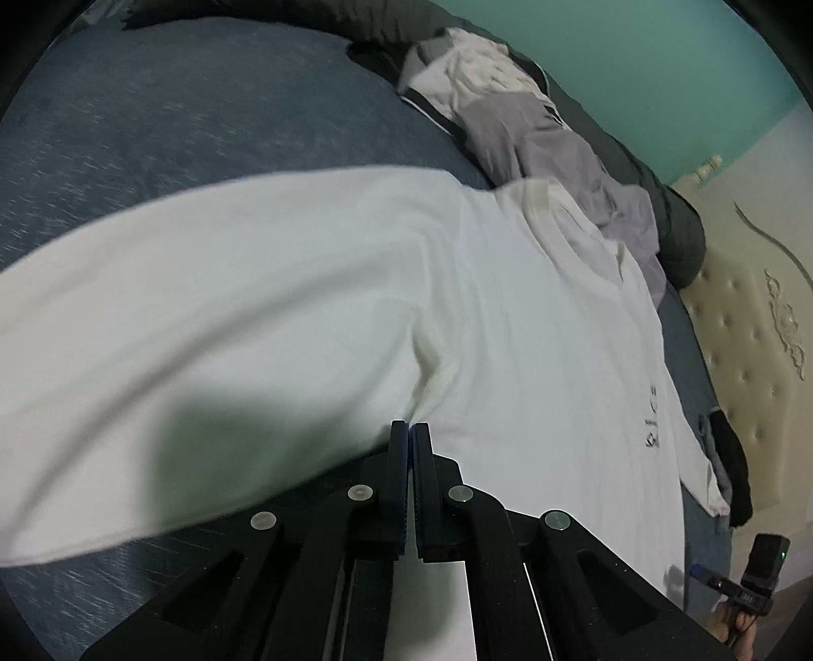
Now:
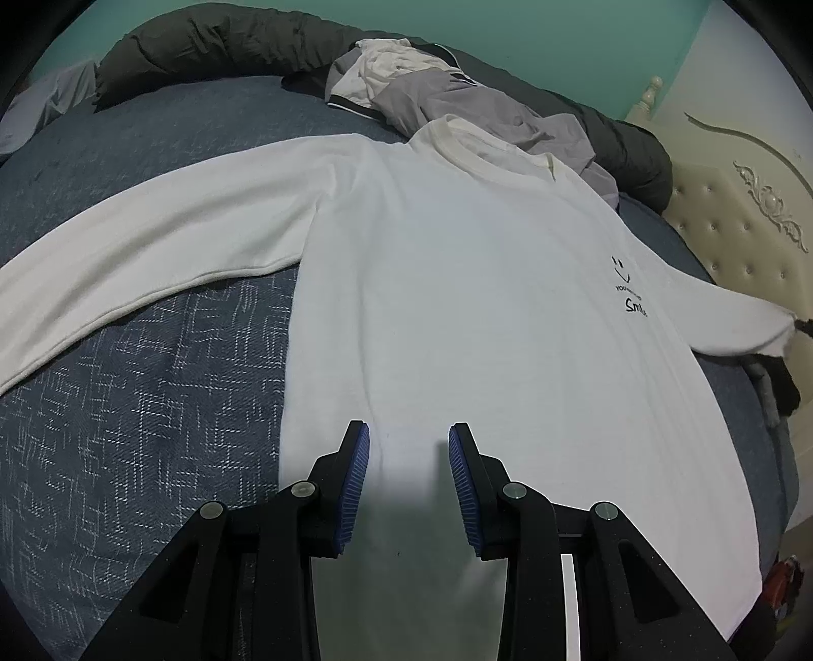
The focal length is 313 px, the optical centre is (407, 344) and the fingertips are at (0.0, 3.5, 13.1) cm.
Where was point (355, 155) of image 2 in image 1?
[453, 218]
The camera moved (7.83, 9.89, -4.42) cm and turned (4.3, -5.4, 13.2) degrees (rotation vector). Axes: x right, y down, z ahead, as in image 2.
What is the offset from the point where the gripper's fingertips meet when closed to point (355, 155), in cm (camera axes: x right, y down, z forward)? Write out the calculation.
Match in image 1: (453, 218)
Lens distortion: too large to triangulate
Depth ≈ 24.8 cm
Right of the camera ≈ -4.7 cm
Down from the camera ≈ -17.4 cm
From the fingertips = (right, down, depth) − fingertips = (-4.7, -17.4, 24.8) − (0.0, 3.5, 13.1) = (-4.7, -20.9, 11.7) cm
Would closing now pinch that exact spot? no
